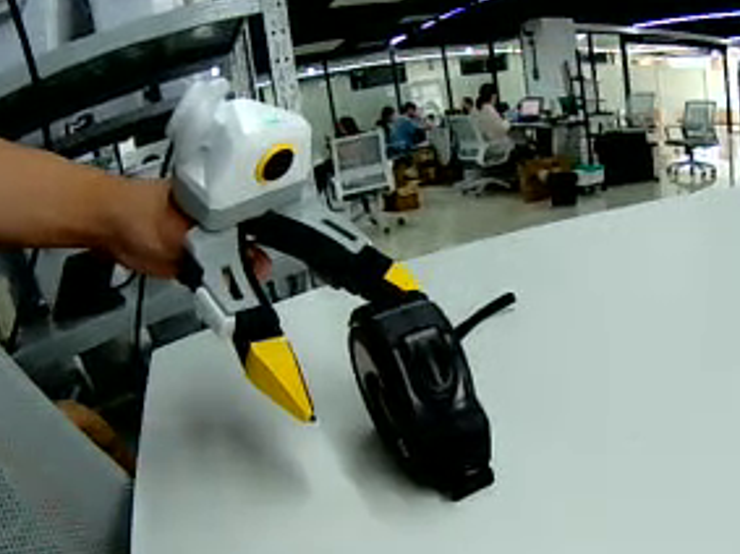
(1) How far from the camera would you say the spot at pixel column 662, row 210 is?
Solution: about 29.3 inches
(2) Tell me if the spot at pixel column 573, row 523 is beyond 20 inches from the camera.
Solution: no
(3) What depth does the camera see the spot at pixel column 655, row 244 at?
Solution: about 22.8 inches
(4) What's the depth of the spot at pixel column 403, row 11 in this frame?
Solution: about 221.2 inches
(5) How far is the spot at pixel column 393, row 482 from me, looking through this camera?
Solution: about 10.7 inches
(6) Please tell me the depth of the spot at pixel column 678, row 377 as seen from the camera.
Solution: about 11.8 inches
